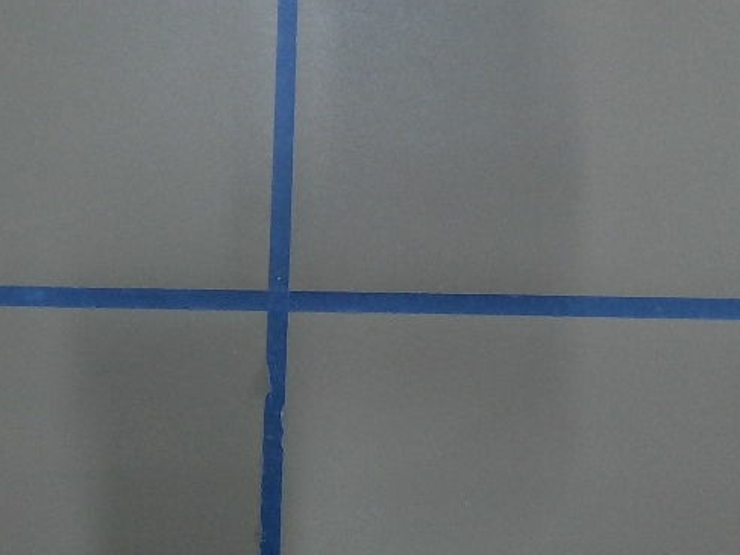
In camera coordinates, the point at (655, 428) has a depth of 33.8 centimetres.
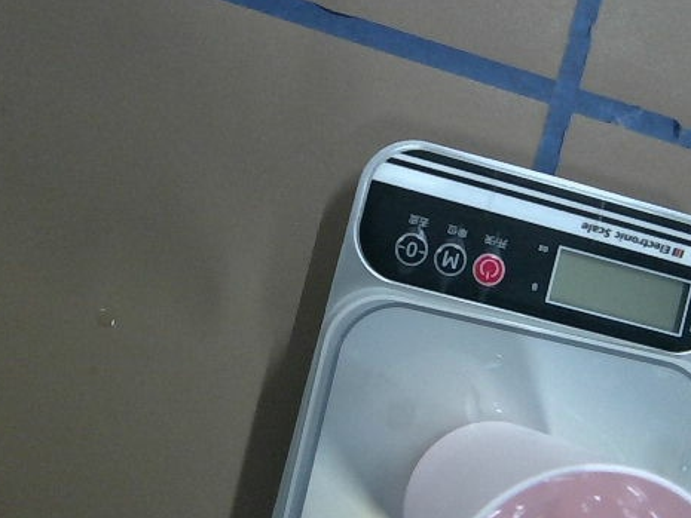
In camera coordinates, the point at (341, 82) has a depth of 26.1 centimetres.
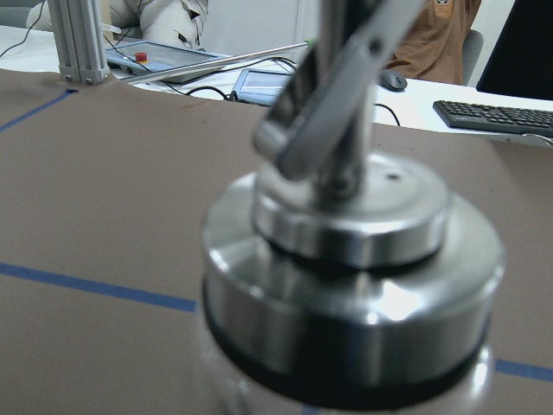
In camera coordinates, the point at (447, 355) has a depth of 13.7 centimetres.
